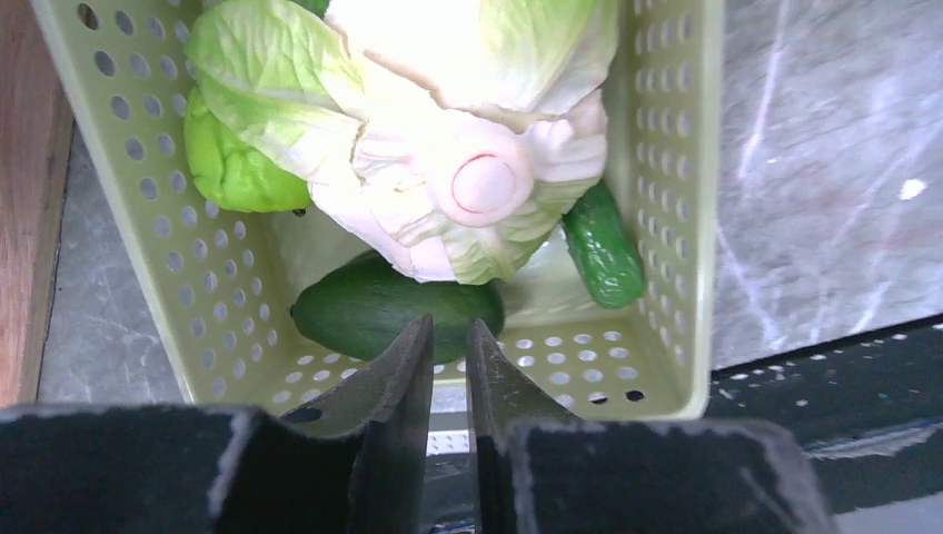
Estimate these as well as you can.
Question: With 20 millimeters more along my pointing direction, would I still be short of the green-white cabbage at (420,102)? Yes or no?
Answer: yes

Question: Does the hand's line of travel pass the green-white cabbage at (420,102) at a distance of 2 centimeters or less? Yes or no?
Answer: no

